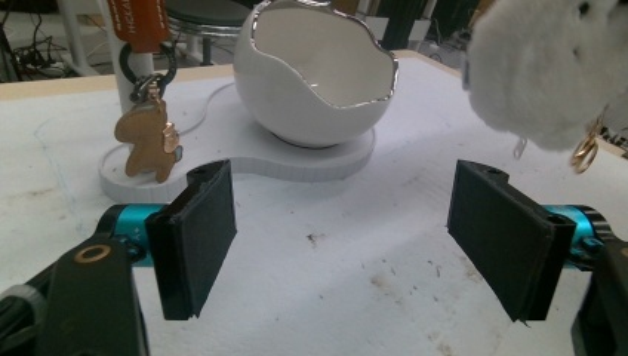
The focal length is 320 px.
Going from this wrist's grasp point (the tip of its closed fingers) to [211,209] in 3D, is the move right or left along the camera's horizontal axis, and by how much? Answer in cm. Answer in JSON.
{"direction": "left", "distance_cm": 3.7}

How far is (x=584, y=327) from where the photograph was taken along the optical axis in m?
0.068

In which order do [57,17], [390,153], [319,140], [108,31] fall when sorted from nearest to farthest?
[108,31] → [319,140] → [390,153] → [57,17]

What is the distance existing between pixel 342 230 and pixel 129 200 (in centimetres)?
14.5

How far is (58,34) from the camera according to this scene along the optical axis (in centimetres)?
176.4

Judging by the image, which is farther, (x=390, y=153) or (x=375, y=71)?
(x=390, y=153)

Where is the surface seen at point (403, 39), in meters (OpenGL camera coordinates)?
(0.389, 0.605, -1.396)

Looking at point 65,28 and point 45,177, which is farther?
point 65,28

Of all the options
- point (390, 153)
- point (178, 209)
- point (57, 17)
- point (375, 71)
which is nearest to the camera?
point (178, 209)

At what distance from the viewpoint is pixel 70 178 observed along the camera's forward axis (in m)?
0.217

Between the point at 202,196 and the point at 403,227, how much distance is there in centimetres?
19.8

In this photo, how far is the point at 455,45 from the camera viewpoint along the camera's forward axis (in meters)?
3.758

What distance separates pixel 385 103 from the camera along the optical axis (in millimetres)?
255

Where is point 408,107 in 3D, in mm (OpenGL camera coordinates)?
(127, 96, -436)

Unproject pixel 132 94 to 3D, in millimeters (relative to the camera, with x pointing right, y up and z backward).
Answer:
(-99, 46, -175)

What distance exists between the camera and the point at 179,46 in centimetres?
196.3

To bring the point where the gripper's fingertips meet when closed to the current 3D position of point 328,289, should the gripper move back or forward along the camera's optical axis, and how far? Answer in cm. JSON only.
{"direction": "forward", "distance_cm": 7.9}

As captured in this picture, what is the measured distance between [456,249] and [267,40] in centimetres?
23.3

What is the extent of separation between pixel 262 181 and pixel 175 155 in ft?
0.223

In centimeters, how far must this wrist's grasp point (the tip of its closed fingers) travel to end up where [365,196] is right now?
15.9

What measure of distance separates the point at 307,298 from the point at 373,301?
41 millimetres

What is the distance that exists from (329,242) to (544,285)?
15.7cm

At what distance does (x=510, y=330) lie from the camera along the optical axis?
0.648 ft

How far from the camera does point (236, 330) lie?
0.536ft

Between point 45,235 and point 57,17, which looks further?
point 57,17

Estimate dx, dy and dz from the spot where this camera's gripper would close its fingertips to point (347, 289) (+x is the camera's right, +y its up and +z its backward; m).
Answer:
(0.011, -0.060, -0.082)

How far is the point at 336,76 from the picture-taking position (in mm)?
315
